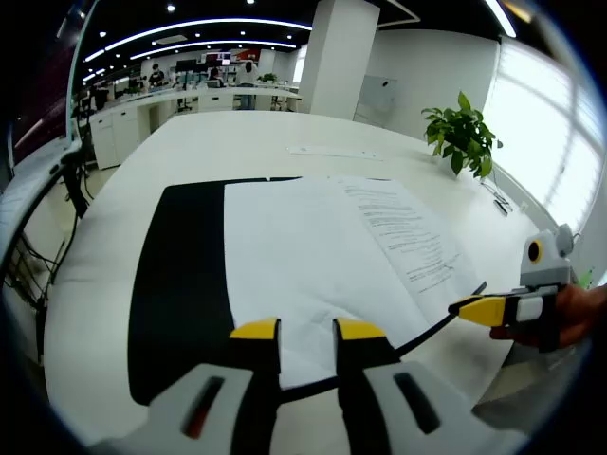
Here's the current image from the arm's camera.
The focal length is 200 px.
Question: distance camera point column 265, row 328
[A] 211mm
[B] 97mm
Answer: B

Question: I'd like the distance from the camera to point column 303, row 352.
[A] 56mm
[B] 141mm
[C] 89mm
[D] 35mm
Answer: B

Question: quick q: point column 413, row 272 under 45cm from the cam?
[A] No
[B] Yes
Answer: B

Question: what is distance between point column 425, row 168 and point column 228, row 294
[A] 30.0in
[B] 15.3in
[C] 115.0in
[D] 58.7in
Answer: A

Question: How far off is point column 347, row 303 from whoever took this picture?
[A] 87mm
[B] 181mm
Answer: B

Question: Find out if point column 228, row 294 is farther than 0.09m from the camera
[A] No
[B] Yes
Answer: B

